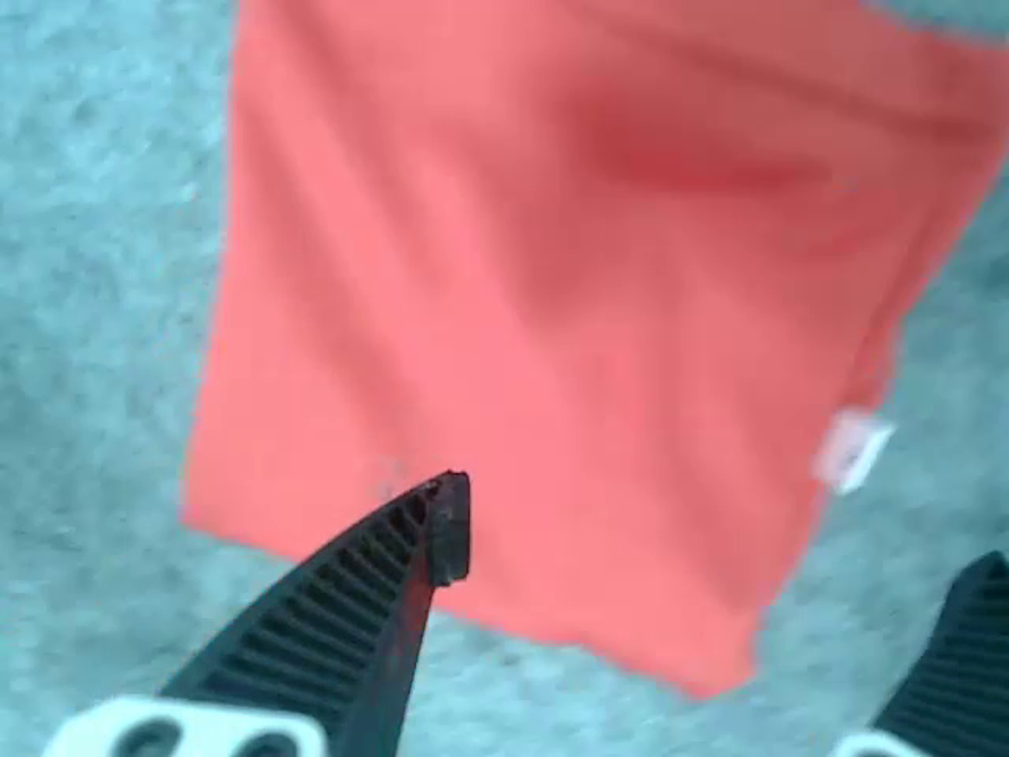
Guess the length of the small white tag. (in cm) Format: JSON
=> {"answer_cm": 2}
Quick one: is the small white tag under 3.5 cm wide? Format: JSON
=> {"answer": true}
